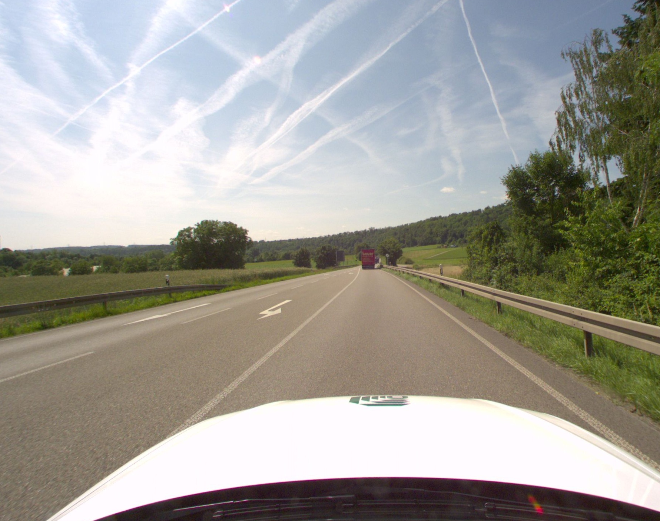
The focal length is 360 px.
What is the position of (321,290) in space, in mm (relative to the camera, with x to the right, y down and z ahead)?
(-405, 1595, 19747)

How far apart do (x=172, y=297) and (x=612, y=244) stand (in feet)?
59.6

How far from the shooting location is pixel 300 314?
10698 millimetres

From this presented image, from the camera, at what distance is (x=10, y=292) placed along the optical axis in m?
24.9

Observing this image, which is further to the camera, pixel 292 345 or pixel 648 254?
pixel 648 254

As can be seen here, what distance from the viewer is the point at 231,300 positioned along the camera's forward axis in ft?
54.9

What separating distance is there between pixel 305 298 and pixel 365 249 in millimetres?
53273

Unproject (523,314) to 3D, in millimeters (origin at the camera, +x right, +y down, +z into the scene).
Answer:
(4629, 1288, 8096)

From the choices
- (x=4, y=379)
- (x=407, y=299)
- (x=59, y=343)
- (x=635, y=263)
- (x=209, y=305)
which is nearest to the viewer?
(x=4, y=379)

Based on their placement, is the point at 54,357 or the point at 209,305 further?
the point at 209,305

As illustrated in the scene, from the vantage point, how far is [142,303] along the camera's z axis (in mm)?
19003

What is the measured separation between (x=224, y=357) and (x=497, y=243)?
19.8 m

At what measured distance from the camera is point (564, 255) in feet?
62.9

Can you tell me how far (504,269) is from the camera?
18.7 m

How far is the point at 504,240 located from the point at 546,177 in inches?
286

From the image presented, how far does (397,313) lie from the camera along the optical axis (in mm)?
10281

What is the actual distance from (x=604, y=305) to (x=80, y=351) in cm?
1312

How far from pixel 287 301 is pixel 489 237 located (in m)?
13.7

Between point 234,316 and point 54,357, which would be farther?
point 234,316

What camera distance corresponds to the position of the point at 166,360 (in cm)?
615

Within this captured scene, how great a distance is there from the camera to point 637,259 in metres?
9.51

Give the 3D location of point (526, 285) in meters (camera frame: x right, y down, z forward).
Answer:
(8.87, 1.13, 15.27)

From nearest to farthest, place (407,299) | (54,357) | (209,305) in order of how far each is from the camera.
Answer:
(54,357)
(407,299)
(209,305)
